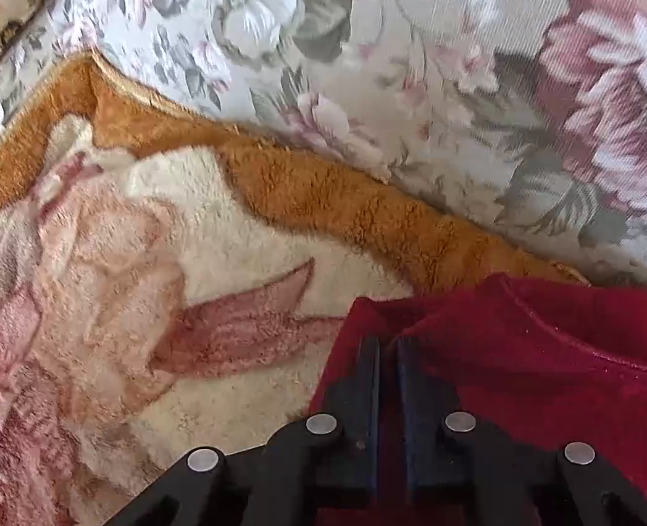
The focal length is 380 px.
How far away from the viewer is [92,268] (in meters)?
0.202

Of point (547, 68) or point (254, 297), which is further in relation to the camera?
point (254, 297)

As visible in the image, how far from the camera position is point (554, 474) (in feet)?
0.191

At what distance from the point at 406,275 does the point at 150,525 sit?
0.134 meters

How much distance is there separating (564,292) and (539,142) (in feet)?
0.180

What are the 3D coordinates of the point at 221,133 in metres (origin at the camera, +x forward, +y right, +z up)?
(0.240, -0.071, 0.085)

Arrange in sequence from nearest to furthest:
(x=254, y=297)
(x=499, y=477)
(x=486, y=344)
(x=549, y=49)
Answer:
(x=499, y=477) < (x=549, y=49) < (x=486, y=344) < (x=254, y=297)

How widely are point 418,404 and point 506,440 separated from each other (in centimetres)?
2.3

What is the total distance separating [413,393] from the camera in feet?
0.287

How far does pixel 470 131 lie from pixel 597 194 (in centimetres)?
5.3

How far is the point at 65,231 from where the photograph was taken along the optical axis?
22.2cm

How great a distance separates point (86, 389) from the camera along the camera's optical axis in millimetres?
165

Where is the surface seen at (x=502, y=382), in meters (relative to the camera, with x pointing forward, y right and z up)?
(0.113, 0.059, -0.041)

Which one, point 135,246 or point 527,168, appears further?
point 135,246

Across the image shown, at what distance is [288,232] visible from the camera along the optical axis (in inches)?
7.20

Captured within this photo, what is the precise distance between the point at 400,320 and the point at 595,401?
7.6cm

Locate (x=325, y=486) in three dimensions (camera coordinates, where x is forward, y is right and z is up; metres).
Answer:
(0.065, -0.001, -0.043)

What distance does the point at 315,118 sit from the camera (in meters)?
0.182

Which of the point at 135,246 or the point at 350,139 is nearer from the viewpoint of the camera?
the point at 350,139

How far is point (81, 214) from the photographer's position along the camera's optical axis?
21.9cm

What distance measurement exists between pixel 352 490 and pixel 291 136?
0.187 m

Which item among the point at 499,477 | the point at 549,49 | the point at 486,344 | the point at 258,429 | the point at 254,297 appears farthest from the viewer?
the point at 254,297

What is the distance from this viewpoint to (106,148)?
282 millimetres
